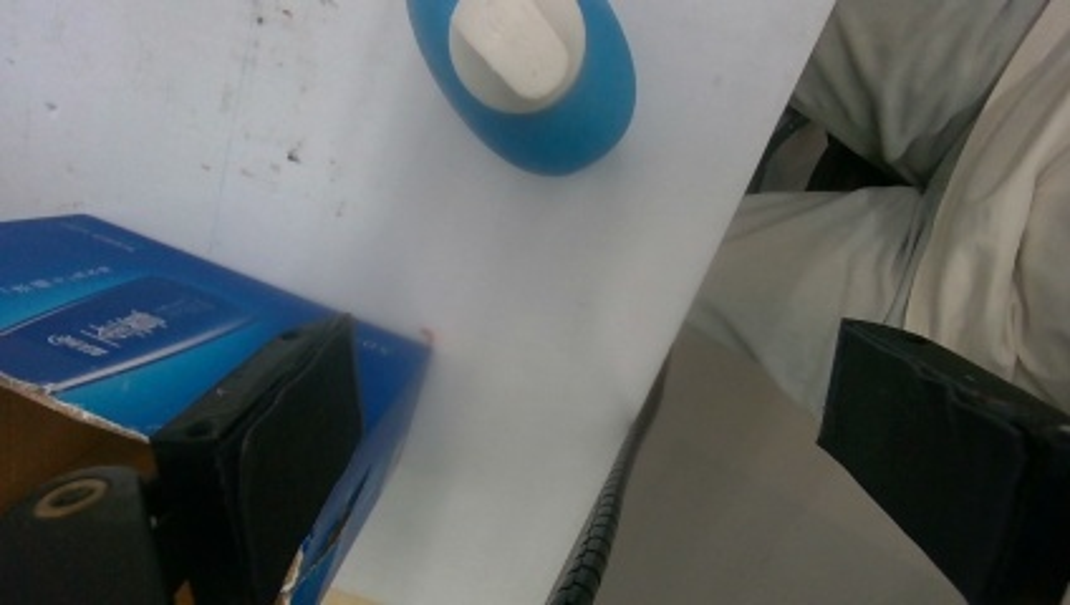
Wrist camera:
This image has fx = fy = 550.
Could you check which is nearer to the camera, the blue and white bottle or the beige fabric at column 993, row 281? the blue and white bottle
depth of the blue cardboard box 245 millimetres
